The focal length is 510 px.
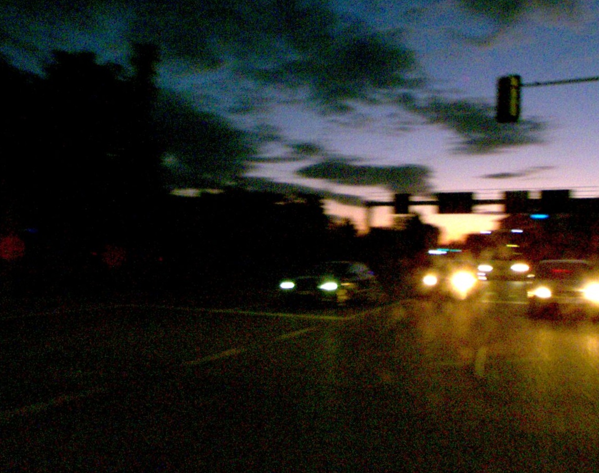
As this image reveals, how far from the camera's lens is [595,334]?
11481mm

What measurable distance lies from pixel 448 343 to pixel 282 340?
3212 millimetres

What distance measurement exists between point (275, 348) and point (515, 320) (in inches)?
307

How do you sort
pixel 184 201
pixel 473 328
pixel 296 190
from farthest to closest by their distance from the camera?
pixel 296 190, pixel 184 201, pixel 473 328

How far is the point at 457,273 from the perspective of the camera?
65.2ft

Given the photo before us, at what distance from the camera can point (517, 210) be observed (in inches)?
2065

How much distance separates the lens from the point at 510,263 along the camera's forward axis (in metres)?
34.6

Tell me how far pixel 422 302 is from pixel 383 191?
38.8m

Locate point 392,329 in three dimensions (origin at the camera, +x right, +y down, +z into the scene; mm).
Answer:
(2143, 2141, 11864)

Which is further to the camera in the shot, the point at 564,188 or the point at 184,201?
the point at 564,188

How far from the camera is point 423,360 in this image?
333 inches

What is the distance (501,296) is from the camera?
2212 centimetres

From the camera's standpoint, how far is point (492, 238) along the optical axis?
41.0 meters

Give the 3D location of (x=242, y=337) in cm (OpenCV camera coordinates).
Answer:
(-116, 209, 1040)

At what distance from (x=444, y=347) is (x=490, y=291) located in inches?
659

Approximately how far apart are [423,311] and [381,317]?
7.50ft

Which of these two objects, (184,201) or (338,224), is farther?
(338,224)

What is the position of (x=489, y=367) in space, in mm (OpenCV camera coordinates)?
(2893, 1995, 7924)

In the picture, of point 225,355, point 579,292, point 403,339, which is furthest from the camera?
point 579,292

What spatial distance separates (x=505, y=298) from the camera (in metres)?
21.2

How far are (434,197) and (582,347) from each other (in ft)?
152

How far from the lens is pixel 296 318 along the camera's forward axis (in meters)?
14.0

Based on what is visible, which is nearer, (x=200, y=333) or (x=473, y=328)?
(x=200, y=333)
